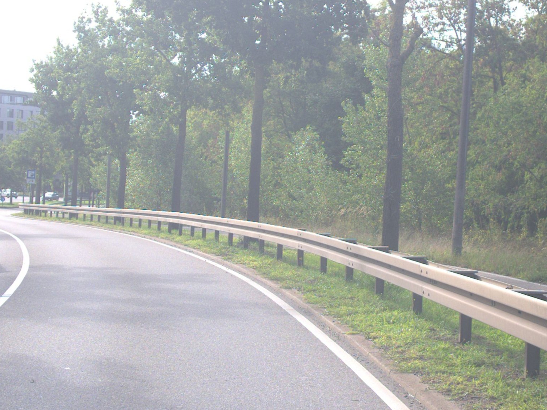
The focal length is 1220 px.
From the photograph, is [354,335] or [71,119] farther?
[71,119]

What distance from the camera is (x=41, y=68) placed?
63.6m

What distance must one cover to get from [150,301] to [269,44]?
14035mm

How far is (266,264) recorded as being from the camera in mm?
21503

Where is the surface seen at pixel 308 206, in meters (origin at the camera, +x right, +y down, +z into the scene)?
(1.44, 0.06, 50.21)

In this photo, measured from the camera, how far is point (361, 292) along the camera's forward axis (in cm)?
1582

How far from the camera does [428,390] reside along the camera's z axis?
8891 millimetres

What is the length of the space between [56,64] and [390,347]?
55.4 m

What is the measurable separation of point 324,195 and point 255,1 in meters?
22.7

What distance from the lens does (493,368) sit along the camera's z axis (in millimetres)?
9704

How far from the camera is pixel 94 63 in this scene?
170 ft

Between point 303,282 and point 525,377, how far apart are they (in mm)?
8637

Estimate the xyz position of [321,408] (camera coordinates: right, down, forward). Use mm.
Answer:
(337, 1406, 8521)

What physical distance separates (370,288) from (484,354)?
5.77m

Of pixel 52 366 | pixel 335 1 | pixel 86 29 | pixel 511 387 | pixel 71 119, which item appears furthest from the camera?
pixel 71 119

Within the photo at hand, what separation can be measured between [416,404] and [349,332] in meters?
3.72

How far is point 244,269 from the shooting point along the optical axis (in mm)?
21566

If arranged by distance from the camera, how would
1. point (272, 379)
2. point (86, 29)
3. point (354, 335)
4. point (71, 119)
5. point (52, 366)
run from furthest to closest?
point (71, 119), point (86, 29), point (354, 335), point (52, 366), point (272, 379)

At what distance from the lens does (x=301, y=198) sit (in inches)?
1968

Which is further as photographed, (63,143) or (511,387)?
(63,143)

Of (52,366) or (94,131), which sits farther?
(94,131)

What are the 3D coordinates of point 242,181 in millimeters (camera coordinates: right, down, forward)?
(-1490, -1134, 59349)

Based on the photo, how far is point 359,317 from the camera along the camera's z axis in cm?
1301
